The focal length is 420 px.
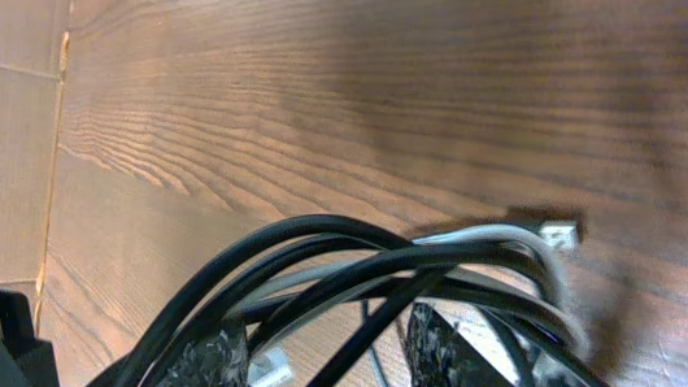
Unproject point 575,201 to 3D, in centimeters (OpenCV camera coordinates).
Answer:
(9.9, 0.4, 18.7)

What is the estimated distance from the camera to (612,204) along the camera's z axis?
17.8 cm

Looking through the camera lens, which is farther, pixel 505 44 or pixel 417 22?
pixel 417 22

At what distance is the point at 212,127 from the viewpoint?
1.258 feet

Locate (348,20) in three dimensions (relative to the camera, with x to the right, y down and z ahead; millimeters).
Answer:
(3, -114, 279)

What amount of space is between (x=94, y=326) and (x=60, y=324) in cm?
16.6

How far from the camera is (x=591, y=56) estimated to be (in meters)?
0.19

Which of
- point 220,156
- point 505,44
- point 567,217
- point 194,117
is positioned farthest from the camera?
point 194,117

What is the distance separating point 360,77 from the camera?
27.0cm

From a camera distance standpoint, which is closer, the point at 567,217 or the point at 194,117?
the point at 567,217

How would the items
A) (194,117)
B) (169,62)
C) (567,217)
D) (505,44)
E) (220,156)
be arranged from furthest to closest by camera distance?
1. (169,62)
2. (194,117)
3. (220,156)
4. (505,44)
5. (567,217)

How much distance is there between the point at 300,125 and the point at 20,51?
0.67 meters

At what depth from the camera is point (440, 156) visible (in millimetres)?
229

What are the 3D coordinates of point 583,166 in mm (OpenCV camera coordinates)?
(102, -11, 185)

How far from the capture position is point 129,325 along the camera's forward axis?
1.587 feet

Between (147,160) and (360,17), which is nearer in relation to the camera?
(360,17)

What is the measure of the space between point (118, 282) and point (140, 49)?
291 millimetres

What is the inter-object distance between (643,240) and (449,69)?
119mm

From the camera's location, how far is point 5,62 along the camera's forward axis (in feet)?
2.19

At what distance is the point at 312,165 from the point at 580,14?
6.82 inches

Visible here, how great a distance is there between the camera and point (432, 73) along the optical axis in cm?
23.6

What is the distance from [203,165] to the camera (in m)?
0.39

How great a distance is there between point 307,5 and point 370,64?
0.271 feet
